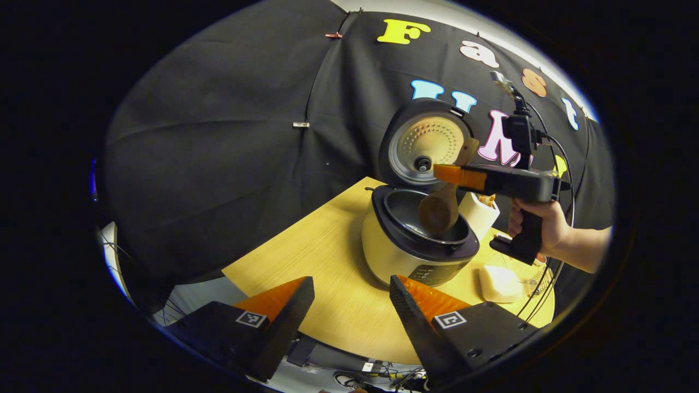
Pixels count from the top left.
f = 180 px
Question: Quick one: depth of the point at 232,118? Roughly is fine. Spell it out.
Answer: forty-eight centimetres

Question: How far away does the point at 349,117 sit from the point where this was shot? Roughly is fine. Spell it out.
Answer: eighty-one centimetres

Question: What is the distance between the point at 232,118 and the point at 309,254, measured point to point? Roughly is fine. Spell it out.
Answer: sixty-two centimetres

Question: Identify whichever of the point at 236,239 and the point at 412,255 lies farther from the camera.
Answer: the point at 236,239

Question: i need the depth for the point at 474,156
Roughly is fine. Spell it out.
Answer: sixty-six centimetres

